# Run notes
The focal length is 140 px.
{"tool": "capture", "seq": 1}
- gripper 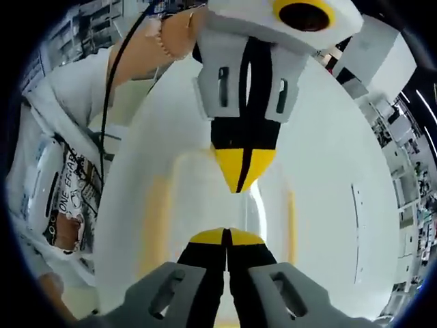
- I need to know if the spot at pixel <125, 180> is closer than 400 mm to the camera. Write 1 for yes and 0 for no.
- 1
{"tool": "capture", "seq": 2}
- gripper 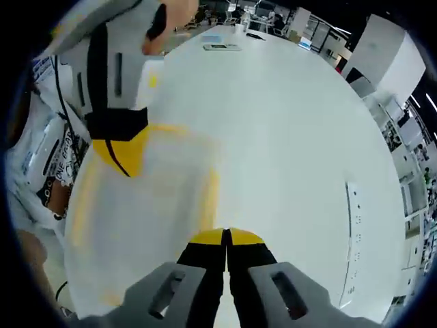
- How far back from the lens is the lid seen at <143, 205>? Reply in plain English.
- The distance from the camera to the lid seen at <143, 205> is 174 mm.
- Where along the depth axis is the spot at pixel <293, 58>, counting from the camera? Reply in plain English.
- The distance between the lens and the spot at pixel <293, 58> is 584 mm.
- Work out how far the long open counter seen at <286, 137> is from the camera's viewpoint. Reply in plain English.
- The long open counter seen at <286, 137> sits 265 mm from the camera.
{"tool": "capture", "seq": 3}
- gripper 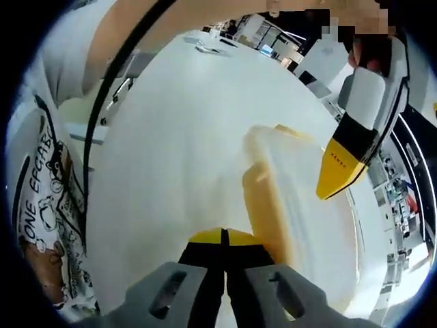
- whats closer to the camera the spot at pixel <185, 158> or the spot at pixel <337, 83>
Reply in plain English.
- In this photo, of the spot at pixel <185, 158> and the spot at pixel <337, 83>, the one closer to the camera is the spot at pixel <185, 158>.
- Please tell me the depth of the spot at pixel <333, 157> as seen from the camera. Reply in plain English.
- The spot at pixel <333, 157> has a depth from the camera of 70 mm.
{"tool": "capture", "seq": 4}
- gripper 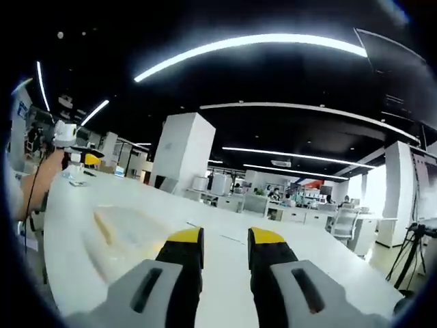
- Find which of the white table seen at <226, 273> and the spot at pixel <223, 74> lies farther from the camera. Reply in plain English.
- For the white table seen at <226, 273> versus the spot at pixel <223, 74>, the deeper object is the spot at pixel <223, 74>.
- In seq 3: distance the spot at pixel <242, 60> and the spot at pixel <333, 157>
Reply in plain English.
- The spot at pixel <242, 60> and the spot at pixel <333, 157> are 709 mm apart.
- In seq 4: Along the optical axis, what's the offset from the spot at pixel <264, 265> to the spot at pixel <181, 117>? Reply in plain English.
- The distance from the camera to the spot at pixel <181, 117> exceeds that to the spot at pixel <264, 265> by 3385 mm.
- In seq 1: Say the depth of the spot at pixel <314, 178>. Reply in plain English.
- Along the camera's viewing axis, the spot at pixel <314, 178> is 264 mm out.
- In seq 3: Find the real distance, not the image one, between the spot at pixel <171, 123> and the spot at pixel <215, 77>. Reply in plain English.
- The spot at pixel <171, 123> and the spot at pixel <215, 77> sit about 217 mm from each other.
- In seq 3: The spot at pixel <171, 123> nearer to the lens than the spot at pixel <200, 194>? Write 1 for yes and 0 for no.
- 0
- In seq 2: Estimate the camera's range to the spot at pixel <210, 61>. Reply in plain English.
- The estimated depth of the spot at pixel <210, 61> from the camera is 386 mm.
